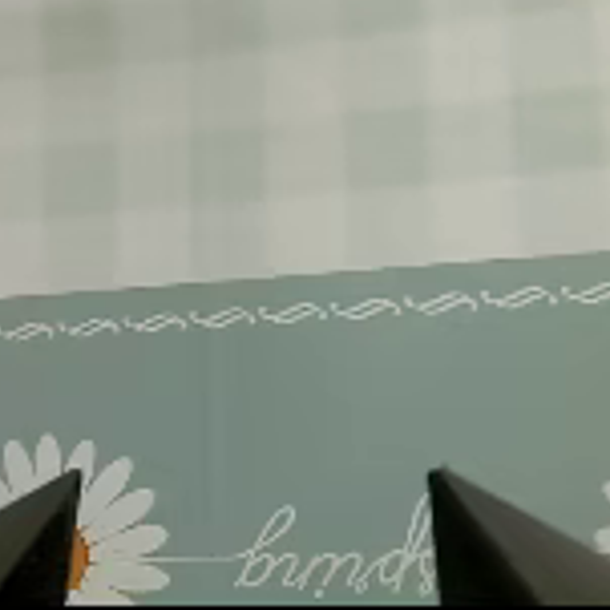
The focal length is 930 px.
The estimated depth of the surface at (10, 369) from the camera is 46.8 centimetres.
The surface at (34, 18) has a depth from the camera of 49.6 centimetres.
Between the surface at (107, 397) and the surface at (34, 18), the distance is 21.1 centimetres.
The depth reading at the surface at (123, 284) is 46.7 centimetres.
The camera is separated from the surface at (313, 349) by 44.6 centimetres.
